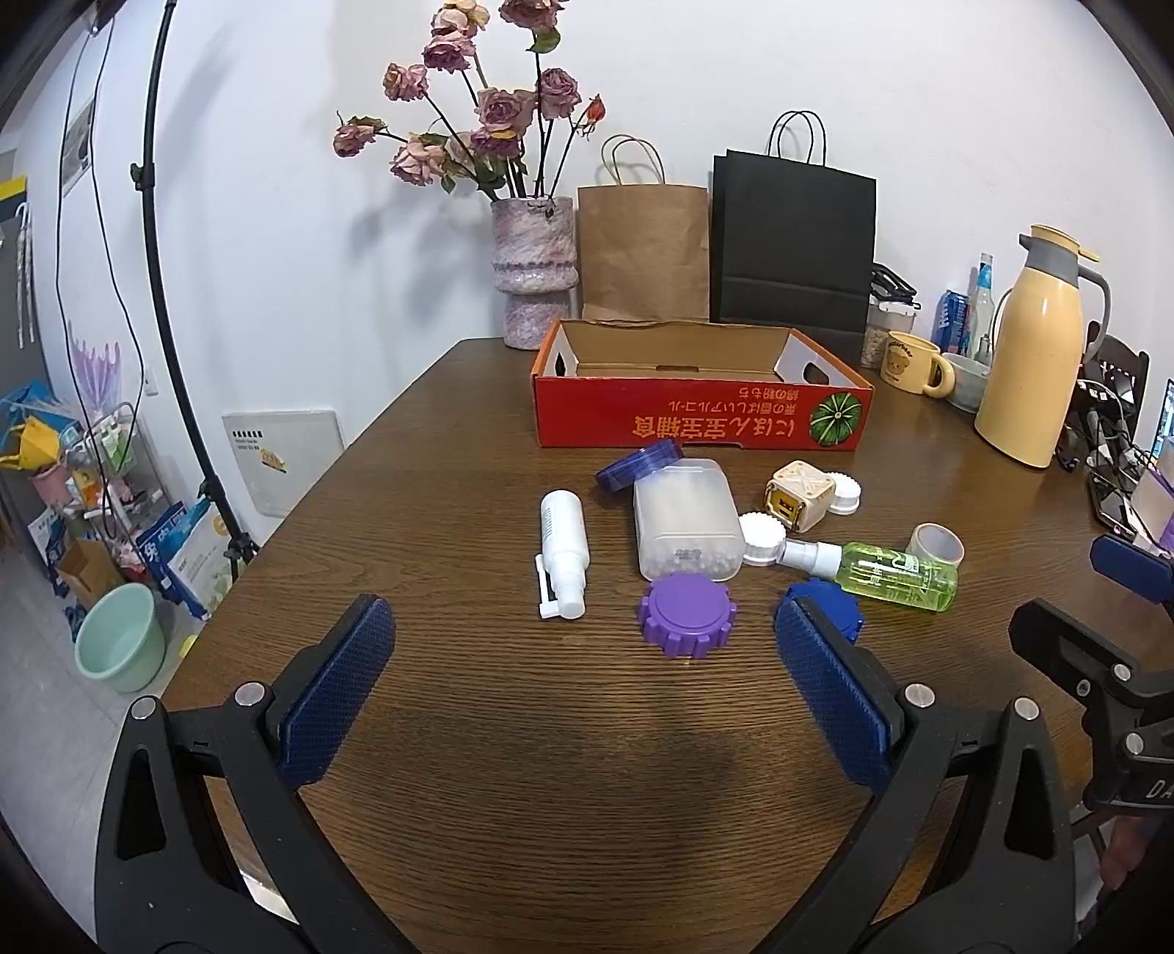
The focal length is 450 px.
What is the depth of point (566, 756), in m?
0.17
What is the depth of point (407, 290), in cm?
74.5
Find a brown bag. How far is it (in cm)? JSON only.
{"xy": [642, 236], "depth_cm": 62.4}
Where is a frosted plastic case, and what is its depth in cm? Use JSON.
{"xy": [687, 514], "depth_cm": 26.4}
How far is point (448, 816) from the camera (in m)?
0.14
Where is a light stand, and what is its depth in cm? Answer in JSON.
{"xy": [242, 548], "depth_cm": 64.8}
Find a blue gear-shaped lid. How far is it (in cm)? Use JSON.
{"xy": [658, 455], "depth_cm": 30.4}
